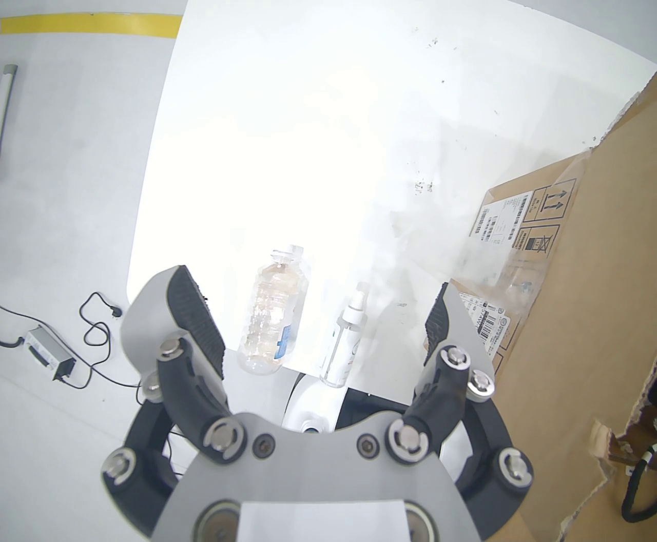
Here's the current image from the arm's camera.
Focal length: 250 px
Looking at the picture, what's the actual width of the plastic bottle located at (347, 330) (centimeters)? Approximately 3.8 centimetres.
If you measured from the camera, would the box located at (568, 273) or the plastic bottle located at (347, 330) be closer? The box.
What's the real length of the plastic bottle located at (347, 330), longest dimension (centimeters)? Approximately 13.8 centimetres.
